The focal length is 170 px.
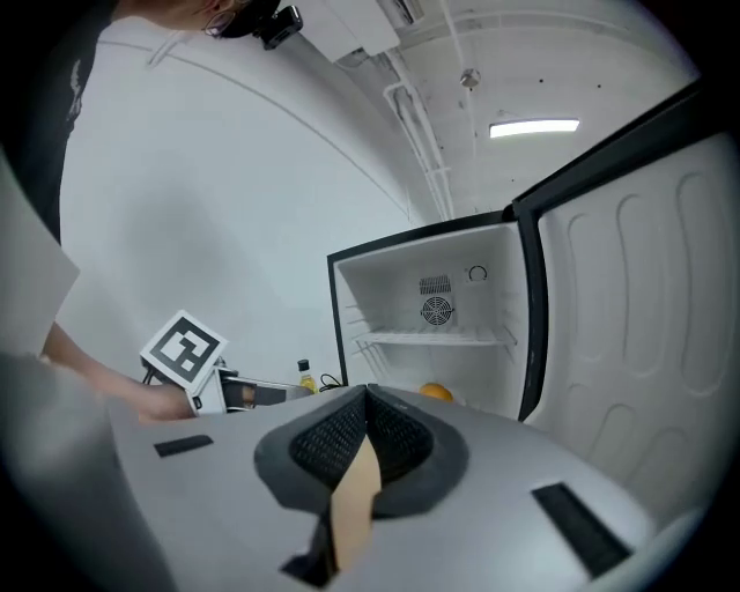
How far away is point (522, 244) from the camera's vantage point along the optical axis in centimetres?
19.0

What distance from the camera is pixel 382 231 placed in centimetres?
137.1

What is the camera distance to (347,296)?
16.49 inches

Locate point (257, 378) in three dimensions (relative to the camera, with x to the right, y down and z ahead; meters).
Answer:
(-0.355, 0.258, 0.467)

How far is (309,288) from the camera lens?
2.286 ft

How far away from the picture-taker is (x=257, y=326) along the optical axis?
494 mm

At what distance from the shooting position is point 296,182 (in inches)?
25.85

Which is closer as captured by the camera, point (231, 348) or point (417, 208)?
point (231, 348)

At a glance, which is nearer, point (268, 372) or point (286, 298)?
point (268, 372)

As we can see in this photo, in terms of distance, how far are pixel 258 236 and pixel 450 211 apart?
3.611m

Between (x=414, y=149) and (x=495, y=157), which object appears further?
(x=495, y=157)

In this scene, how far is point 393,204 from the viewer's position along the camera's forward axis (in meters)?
1.684

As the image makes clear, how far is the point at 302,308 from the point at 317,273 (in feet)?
0.566

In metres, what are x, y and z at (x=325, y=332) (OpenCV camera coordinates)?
(-0.195, 0.156, 0.750)

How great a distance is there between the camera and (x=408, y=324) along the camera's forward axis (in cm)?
51.8

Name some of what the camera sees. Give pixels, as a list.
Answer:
- orange [436, 391]

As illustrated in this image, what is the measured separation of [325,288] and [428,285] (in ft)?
1.547

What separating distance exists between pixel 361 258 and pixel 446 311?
0.270 metres
